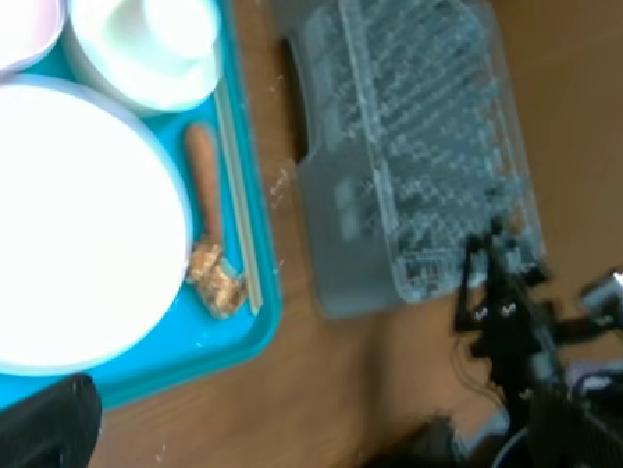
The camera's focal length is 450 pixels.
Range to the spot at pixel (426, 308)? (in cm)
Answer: Estimated at 65.6 centimetres.
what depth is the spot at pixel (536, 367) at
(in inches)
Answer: 14.2 inches, roughly.
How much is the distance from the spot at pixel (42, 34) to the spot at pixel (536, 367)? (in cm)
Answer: It comes to 42.5 centimetres.
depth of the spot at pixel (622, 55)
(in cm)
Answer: It's roughly 80.8 centimetres from the lens.
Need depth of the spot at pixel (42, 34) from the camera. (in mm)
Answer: That's 278 millimetres.
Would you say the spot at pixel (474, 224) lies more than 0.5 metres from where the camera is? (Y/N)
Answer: Y
